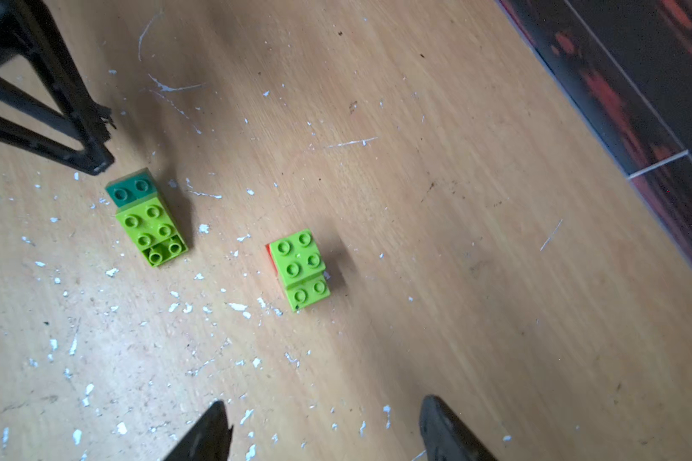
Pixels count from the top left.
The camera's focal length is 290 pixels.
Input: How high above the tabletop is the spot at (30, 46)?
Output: roughly 13.3 cm
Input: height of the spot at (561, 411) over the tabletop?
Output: roughly 0.0 cm
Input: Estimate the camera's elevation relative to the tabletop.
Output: roughly 25.6 cm
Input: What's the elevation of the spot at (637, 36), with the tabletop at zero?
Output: roughly 6.6 cm
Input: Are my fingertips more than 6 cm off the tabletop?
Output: yes
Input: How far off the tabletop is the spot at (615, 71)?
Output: roughly 3.6 cm
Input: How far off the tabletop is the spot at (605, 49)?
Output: roughly 4.1 cm
